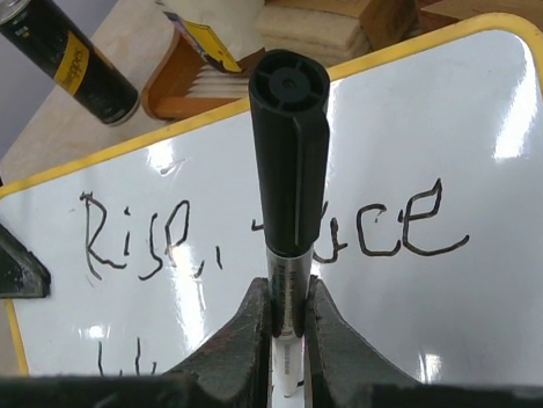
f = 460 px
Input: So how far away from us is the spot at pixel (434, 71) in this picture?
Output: 0.167 meters
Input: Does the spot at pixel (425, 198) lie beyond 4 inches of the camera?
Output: Yes
